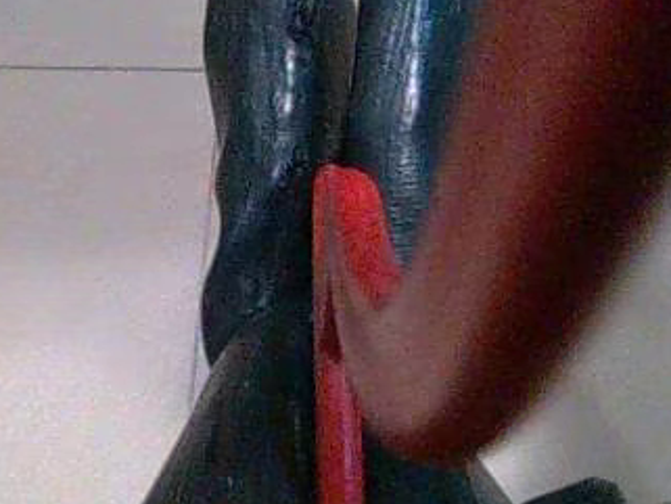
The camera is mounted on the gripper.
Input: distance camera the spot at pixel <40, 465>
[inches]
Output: 31in.
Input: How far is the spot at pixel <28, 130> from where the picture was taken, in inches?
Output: 35in.
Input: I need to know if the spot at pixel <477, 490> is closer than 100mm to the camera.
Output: Yes.
